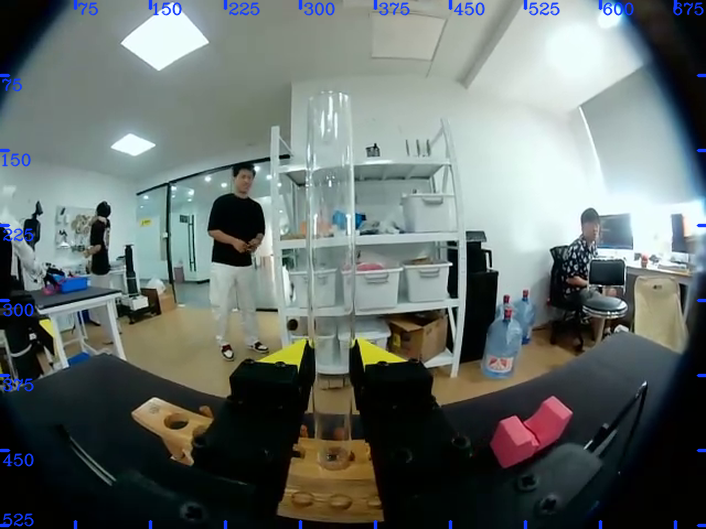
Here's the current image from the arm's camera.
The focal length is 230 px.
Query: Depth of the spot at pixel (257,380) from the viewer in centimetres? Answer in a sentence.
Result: As far as I can tell, the spot at pixel (257,380) is 7 centimeters from the camera.
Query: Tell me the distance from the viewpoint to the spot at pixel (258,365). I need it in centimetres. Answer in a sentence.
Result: The z-distance from the camera to the spot at pixel (258,365) is 8 centimeters.
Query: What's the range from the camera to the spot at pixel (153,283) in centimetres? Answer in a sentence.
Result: From where the picture was taken, the spot at pixel (153,283) is about 304 centimeters away.
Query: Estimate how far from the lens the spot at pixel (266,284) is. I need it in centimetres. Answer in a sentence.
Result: From the lens, the spot at pixel (266,284) is about 347 centimeters away.
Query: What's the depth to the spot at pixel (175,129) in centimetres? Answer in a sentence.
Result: From where the picture was taken, the spot at pixel (175,129) is about 225 centimeters away.
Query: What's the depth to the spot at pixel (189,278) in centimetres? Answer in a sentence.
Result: The spot at pixel (189,278) appears at a camera distance of 382 centimeters.
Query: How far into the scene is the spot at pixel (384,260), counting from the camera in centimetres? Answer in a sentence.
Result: The distance from the camera to the spot at pixel (384,260) is 127 centimeters.
